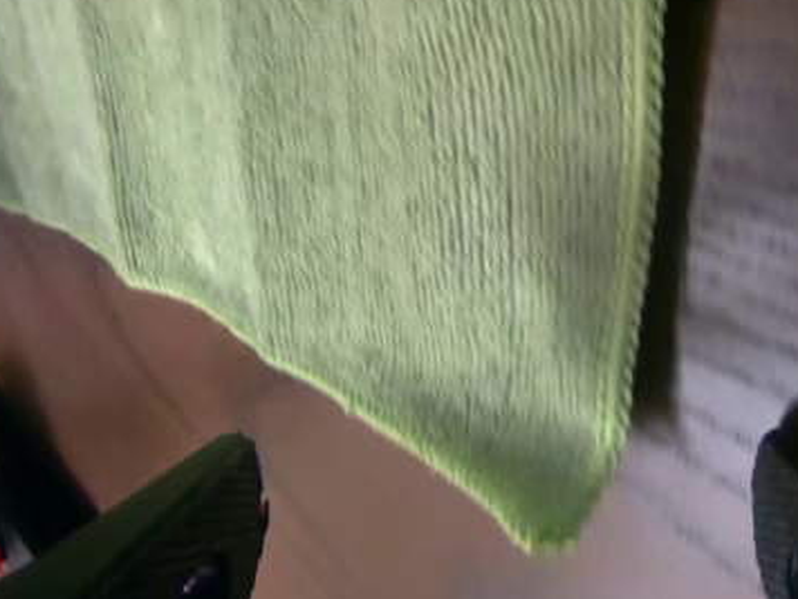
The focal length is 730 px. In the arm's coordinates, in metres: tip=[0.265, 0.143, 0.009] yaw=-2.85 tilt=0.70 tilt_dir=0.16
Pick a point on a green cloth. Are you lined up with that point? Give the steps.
Green cloth: at (305, 23)
Spot straight below the gripper: (584, 421)
Offset right in the image ≈ -0.066 m
Offset up in the image ≈ 0.054 m
Image right, in the arm's axes = (cos(yaw), sin(yaw)) = (cos(-2.85), sin(-2.85)) = (-0.958, -0.287)
Image up, in the arm's axes = (-sin(yaw), cos(yaw)) = (0.287, -0.958)
Move = offset right * image right + offset up * image up = -0.066 * (-0.958, -0.287) + 0.054 * (0.287, -0.958) = (0.079, -0.033) m
New position = tip + move = (0.265, 0.143) + (0.079, -0.033) = (0.344, 0.110) m
Distance to move = sqrt(0.079^2 + (-0.033)^2) = 0.086 m
Lined up (within 0.02 m)? 0.086 >= 0.02, so no
